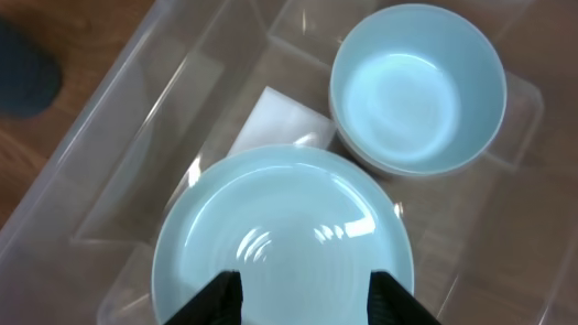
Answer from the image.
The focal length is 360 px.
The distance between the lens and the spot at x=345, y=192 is 26.7 cm.
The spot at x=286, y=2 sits 32.8 cm from the camera.
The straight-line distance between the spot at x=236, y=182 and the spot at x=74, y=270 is 12.1 cm.
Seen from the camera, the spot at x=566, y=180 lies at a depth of 29.7 cm.
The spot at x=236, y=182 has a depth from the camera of 27.3 cm.
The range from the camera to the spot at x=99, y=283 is 27.7 cm.
